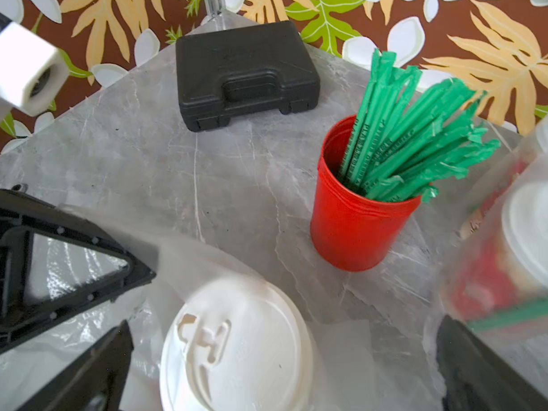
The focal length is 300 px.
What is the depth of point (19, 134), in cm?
56.1
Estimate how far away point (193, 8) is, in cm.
74.7
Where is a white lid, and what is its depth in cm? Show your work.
Position in the image: (235, 366)
Edge pixels: (162, 358), (313, 358)
Size in the image = 313 - 162 = 151 px
True size ≈ 8.3 cm
Distance = focal length × true size / size in the image = 300 × 8.3 / 151 = 16.5 cm
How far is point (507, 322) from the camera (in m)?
0.259
